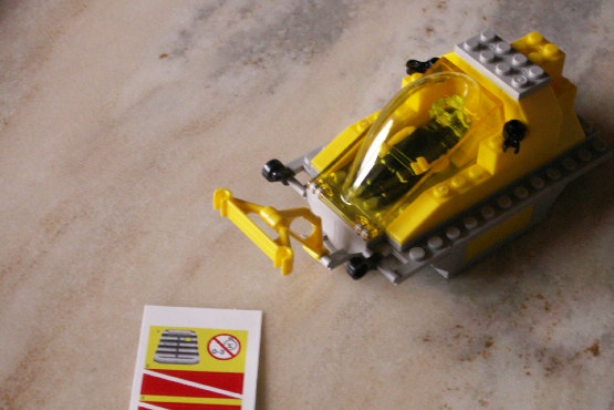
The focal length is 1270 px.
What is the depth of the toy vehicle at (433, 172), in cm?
44.3
